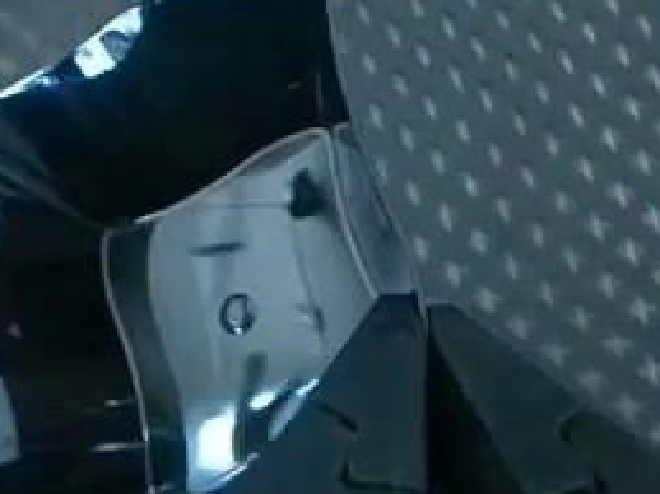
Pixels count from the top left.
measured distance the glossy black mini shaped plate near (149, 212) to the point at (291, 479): 9.4 cm
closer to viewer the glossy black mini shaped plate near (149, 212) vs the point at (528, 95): the glossy black mini shaped plate near (149, 212)
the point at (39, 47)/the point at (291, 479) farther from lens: the point at (39, 47)
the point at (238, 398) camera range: 14.0 cm
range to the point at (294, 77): 13.8 cm
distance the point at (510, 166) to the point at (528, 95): 2.2 cm
